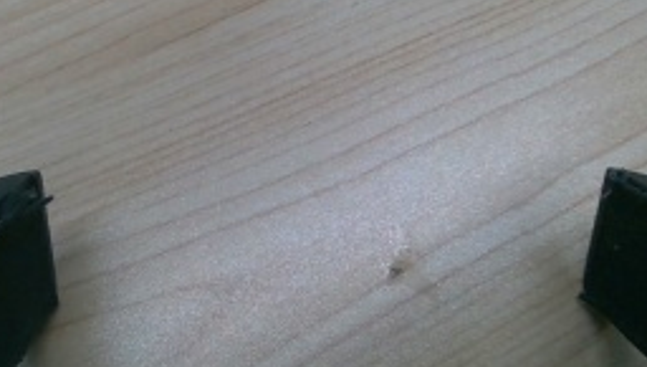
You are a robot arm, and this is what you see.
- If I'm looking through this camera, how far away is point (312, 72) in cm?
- 11.8 cm.
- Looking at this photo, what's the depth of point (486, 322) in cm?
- 10.1 cm.
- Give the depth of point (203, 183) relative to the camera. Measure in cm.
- 10.6 cm.
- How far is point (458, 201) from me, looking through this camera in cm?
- 10.9 cm.
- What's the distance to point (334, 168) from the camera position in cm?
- 11.0 cm.
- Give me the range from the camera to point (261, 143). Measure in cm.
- 11.0 cm.
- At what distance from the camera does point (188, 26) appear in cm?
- 12.0 cm.
